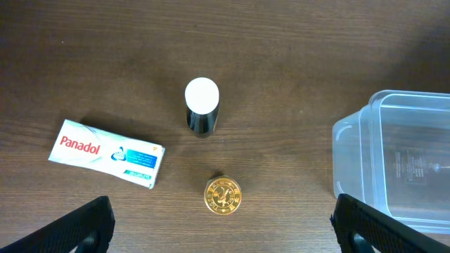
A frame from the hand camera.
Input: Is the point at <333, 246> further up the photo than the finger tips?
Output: No.
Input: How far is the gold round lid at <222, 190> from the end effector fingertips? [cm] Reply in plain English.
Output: 15.2 centimeters from the fingertips.
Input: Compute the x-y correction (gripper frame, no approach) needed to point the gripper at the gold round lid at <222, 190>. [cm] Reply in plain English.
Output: The sideways and vertical offset from the gripper's axis to the gold round lid at <222, 190> is 0.3 centimeters to the left and 9.6 centimeters down.
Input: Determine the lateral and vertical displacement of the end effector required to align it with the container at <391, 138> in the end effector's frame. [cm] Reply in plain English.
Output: In gripper coordinates, pointing the fingers straight at the container at <391, 138> calls for a shift of 23.7 centimeters to the right and 8.4 centimeters down.
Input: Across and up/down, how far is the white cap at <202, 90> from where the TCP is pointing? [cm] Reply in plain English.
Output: Move the gripper 2.0 centimeters to the left and 1.3 centimeters up.
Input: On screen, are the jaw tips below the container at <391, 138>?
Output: Yes.
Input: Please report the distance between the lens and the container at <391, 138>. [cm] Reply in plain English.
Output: It's roughly 32.3 centimeters from the lens.
